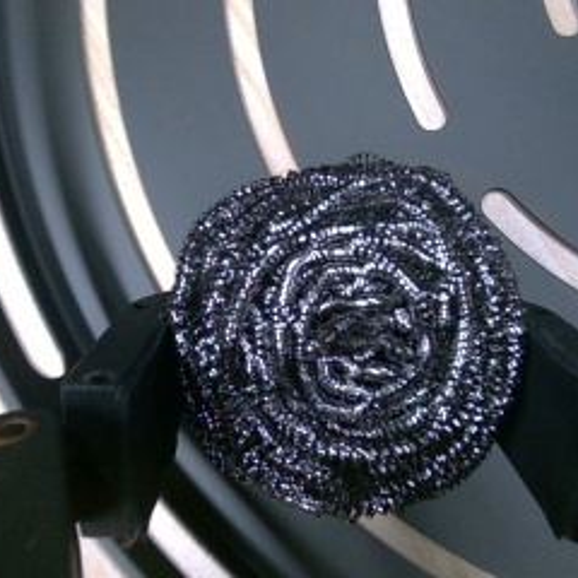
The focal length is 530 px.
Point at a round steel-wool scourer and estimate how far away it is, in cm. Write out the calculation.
Location: (348, 307)
Edges: (308, 169), (391, 508)
Apparent span = sqrt((391 - 308)**2 + (508 - 169)**2) = 349 px
Physical span ~ 4.7 cm
Distance = focal length * physical span / apparent span = 530 * 4.7 / 349 = 7.1 cm
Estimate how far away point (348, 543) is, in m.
0.136
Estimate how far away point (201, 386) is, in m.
0.071
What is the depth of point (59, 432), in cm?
6.5
